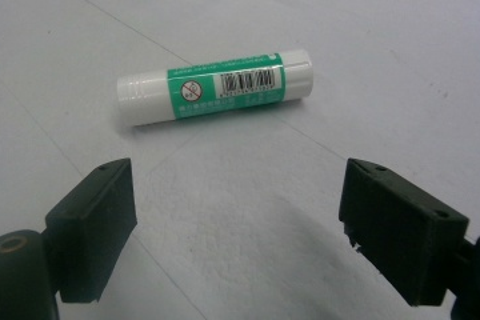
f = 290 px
**Please check if the glue stick's width goes beyond 40 mm.
A: Yes B: No**
B

**What's the distance from my viewpoint to the glue stick?
A: 262 mm B: 140 mm**
B

**How long is the glue stick please?
A: 95 mm B: 67 mm C: 194 mm D: 136 mm**
A

